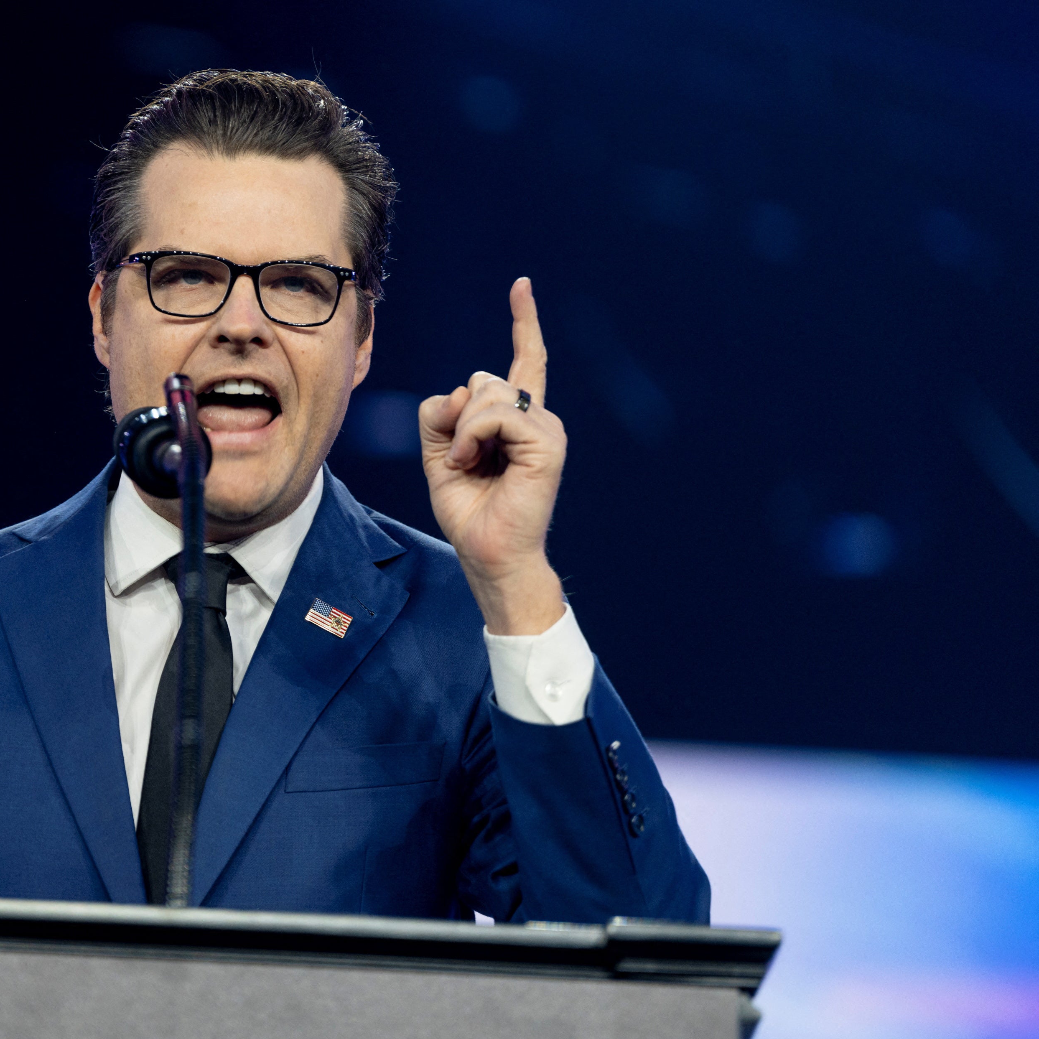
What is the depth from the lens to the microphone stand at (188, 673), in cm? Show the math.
Edges: (185, 375), (188, 905)
Actual span across the line of sight ≈ 29.4 cm
Span in pixels = √((188 - 185)² + (905 - 375)²) = 530 px
Focal length ≈ 9970 px
Depth = focal length × actual span / span in pixels = 9970 × 29.4 / 530 = 553.1 cm
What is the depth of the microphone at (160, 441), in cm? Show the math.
Edges: (119, 462), (194, 397)
Actual span across the line of sight ≈ 5.6 cm
Span in pixels = √((194 - 119)² + (462 - 397)²) = 99 px
Depth = focal length × actual span / span in pixels = 9970 × 5.6 / 99 = 564.0 cm
